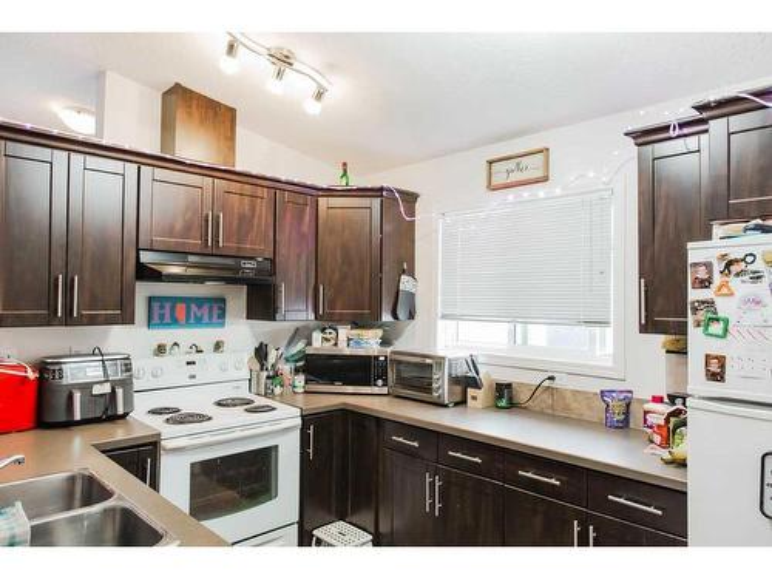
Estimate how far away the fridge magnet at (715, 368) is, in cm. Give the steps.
Edge pixels: (715, 354), (715, 382)
Real size ≈ 8.8 cm
Size in pixels = 382 - 354 = 28 px
Focal length ≈ 520 px
Distance = focal length · real size / size in pixels = 520 · 8.8 / 28 = 163.4 cm
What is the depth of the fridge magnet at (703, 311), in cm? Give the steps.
Edge pixels: (700, 298), (700, 327)
Real size ≈ 9.2 cm
Size in pixels = 327 - 298 = 29 px
Distance = focal length · real size / size in pixels = 520 · 9.2 / 29 = 165.0 cm
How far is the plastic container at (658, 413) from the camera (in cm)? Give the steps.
Edge pixels: (652, 396), (652, 428)
Real size ≈ 13.8 cm
Size in pixels = 428 - 396 = 32 px
Distance = focal length · real size / size in pixels = 520 · 13.8 / 32 = 224.2 cm
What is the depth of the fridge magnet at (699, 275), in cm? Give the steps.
Edge pixels: (701, 261), (701, 289)
Real size ≈ 9.2 cm
Size in pixels = 289 - 261 = 28 px
Distance = focal length · real size / size in pixels = 520 · 9.2 / 28 = 170.9 cm
